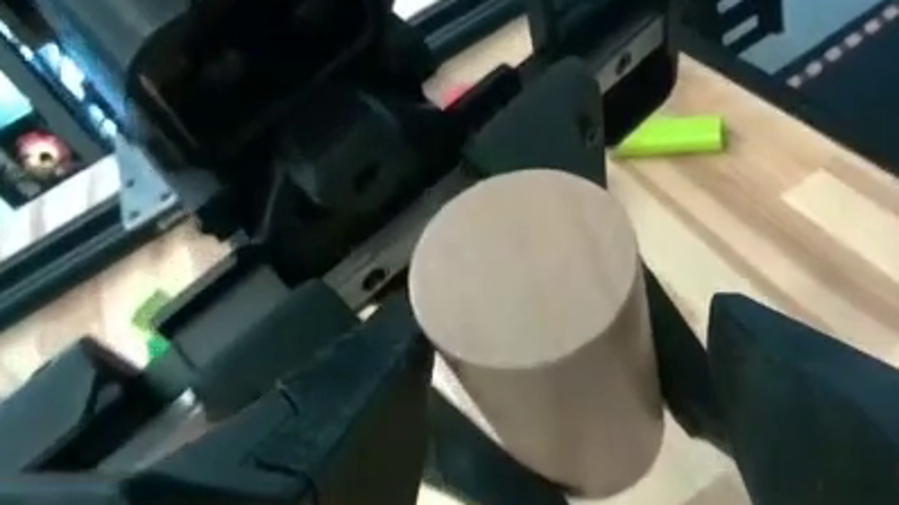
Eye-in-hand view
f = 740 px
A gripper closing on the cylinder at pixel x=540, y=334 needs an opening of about 28 millimeters.
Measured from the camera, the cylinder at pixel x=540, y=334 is 88 millimeters away.
